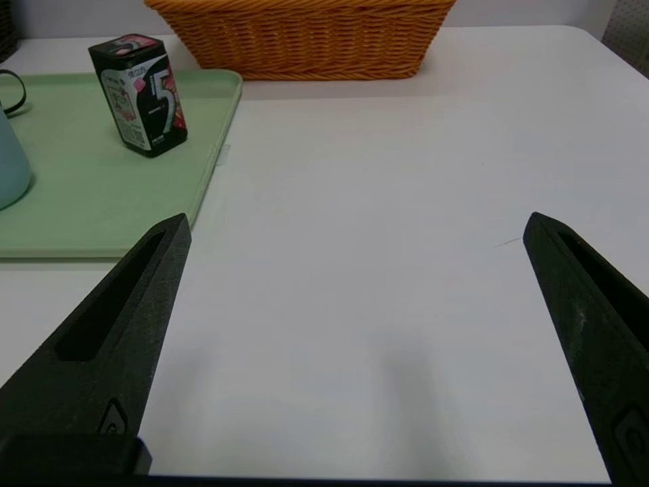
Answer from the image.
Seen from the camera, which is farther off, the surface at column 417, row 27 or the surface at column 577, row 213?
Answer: The surface at column 417, row 27
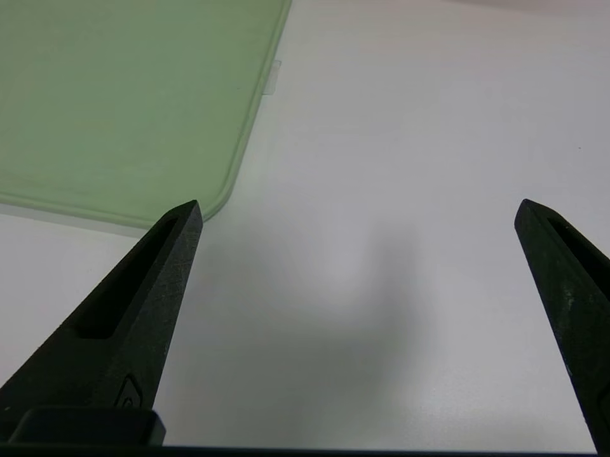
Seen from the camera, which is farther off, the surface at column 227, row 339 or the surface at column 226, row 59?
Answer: The surface at column 226, row 59
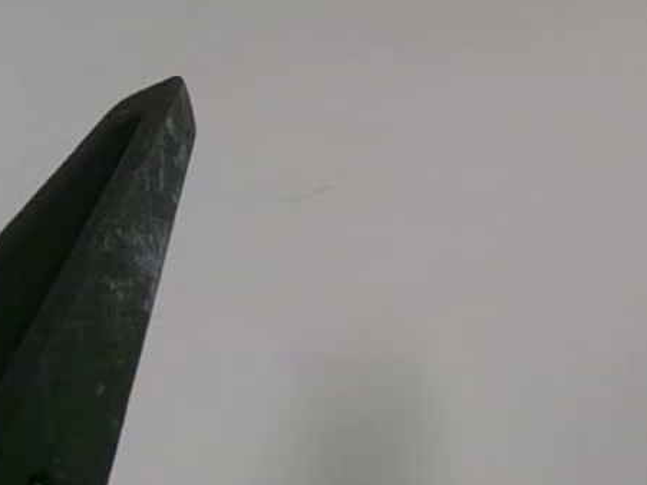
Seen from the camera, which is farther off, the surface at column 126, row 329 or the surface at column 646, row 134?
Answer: The surface at column 646, row 134
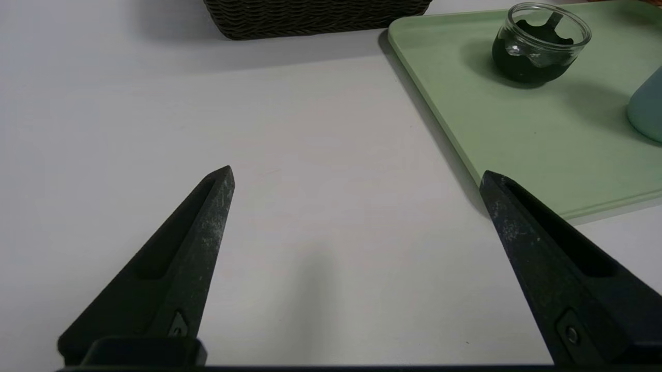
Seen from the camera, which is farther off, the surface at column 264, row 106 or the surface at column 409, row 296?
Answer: The surface at column 264, row 106
